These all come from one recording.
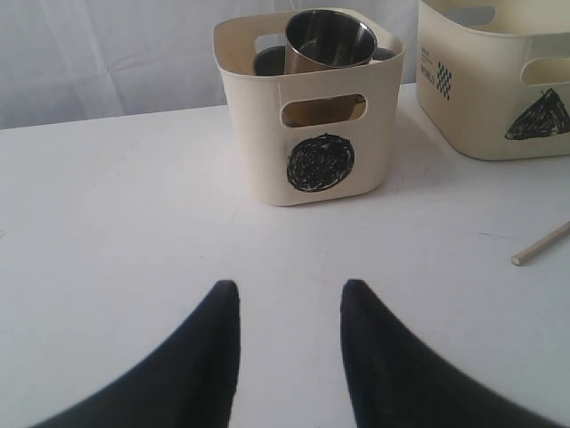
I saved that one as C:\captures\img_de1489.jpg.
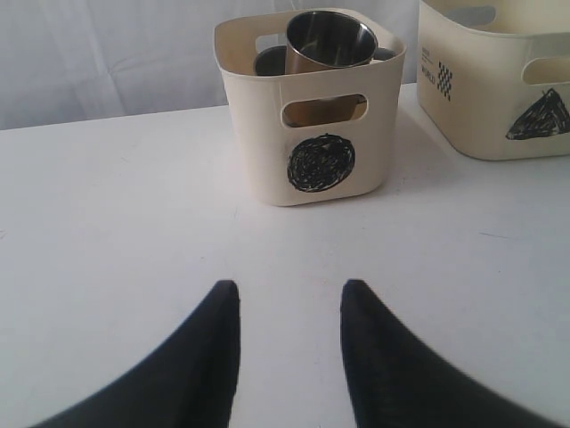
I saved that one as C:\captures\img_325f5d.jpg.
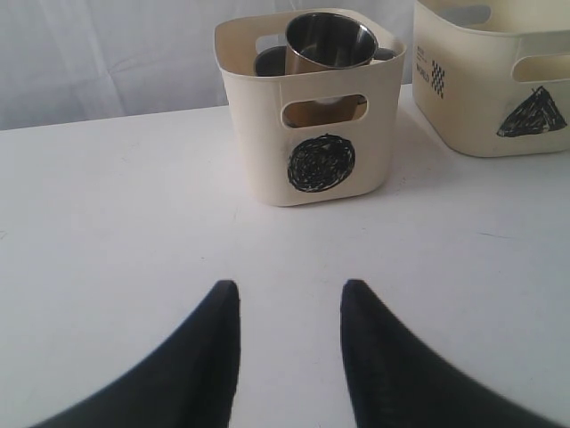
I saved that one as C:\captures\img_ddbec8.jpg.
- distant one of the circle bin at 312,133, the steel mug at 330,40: The steel mug.
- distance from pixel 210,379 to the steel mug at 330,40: 50.8 cm.
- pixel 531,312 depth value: 35.3 cm.
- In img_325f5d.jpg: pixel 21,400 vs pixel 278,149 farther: Pixel 278,149.
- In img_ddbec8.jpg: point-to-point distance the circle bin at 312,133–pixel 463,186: 20.0 cm.
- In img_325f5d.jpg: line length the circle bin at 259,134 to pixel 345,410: 26.2 cm.
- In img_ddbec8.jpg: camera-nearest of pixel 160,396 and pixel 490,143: Pixel 160,396.
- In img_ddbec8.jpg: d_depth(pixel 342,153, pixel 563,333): 13.0 cm.
